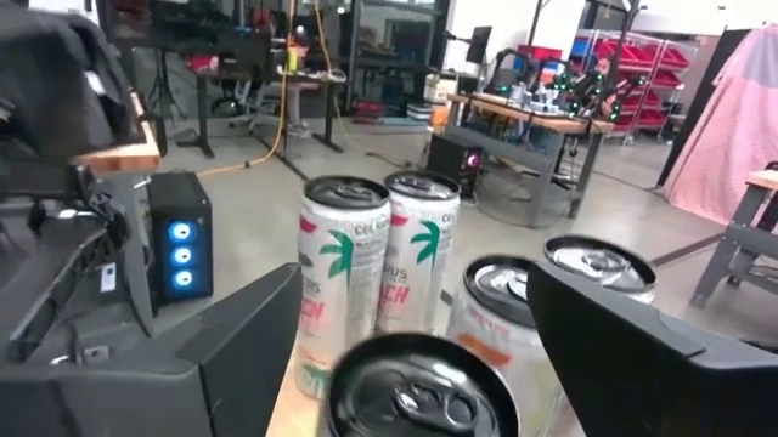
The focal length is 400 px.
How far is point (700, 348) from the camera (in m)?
0.061
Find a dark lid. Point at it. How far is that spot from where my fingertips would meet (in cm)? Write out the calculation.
Where the fingertips would meet: pixel (425, 282), depth ≈ 10.9 cm
Dark lid: pixel (338, 192), depth ≈ 23.9 cm
Ahead = object depth - fingertip depth = 23.9 - 10.9 = 13.0 cm
Right of the fingertips ≈ -4.0 cm
Down from the fingertips ≈ -3.2 cm
Distance = √(ahead² + right² + down²) = √(13.0² + (-4.0)² + (-3.2)²) = 14.0 cm
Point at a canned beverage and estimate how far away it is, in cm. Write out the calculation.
Pixel: (415, 389)
Edges: (330, 384), (503, 384)
Apparent size = 503 - 330 = 173 px
Real size ≈ 5.2 cm
Distance = focal length × real size / apparent size = 400 × 5.2 / 173 = 12.0 cm
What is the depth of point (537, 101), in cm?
318.4
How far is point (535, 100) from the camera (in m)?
3.200
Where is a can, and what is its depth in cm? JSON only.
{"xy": [422, 192], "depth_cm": 26.1}
